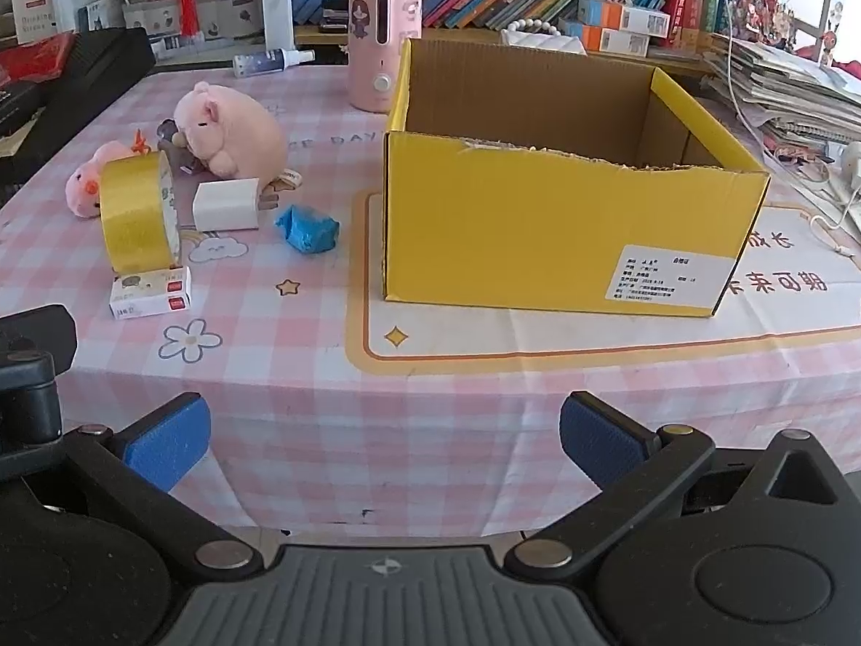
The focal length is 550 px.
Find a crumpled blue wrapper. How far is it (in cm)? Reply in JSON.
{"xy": [307, 228], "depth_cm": 38.6}
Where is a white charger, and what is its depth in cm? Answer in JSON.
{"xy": [227, 205], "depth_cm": 40.8}
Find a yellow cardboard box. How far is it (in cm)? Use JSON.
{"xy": [555, 228], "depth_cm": 31.0}
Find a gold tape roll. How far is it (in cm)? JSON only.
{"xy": [138, 211], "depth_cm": 32.5}
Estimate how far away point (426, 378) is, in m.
0.31
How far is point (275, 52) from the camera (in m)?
0.73
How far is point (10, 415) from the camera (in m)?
0.07
